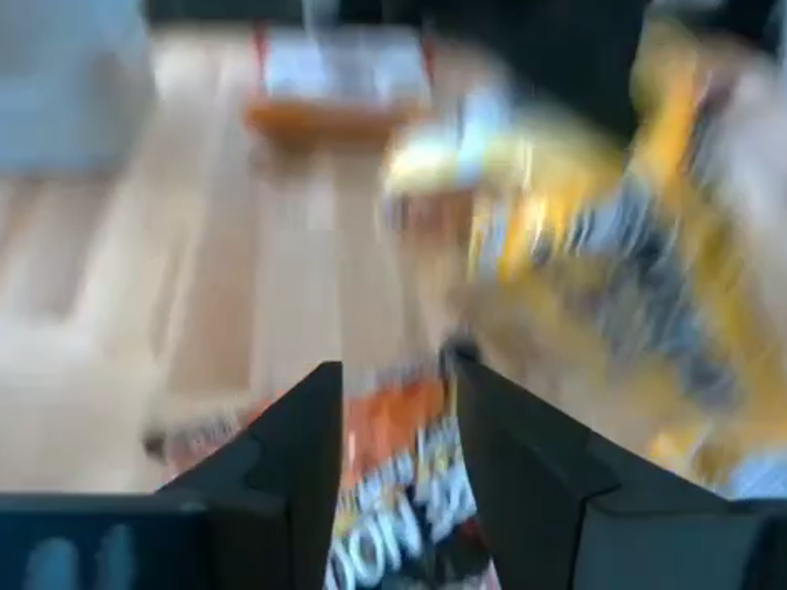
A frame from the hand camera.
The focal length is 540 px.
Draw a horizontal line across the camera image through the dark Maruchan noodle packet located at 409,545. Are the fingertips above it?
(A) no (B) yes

B

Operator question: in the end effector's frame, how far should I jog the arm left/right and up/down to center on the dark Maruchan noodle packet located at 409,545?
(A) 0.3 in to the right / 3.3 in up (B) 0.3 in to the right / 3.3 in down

B

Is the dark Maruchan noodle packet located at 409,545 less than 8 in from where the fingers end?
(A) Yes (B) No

A

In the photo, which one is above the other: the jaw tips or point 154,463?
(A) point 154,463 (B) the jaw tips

B

